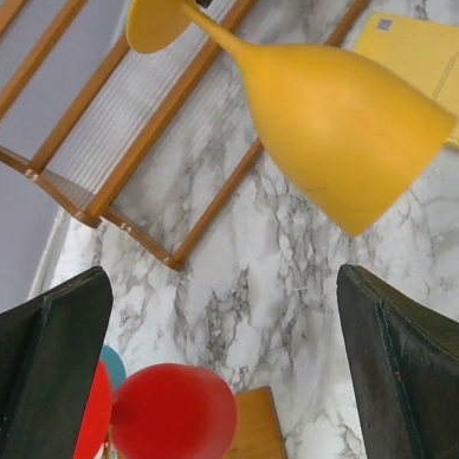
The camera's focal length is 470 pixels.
Along the tool axis, the disc at 159,20 sits beyond the tool tip by 6.9 inches.
In the left-right direction, the disc at 159,20 is displaced from the claw by 1.6 inches to the left.
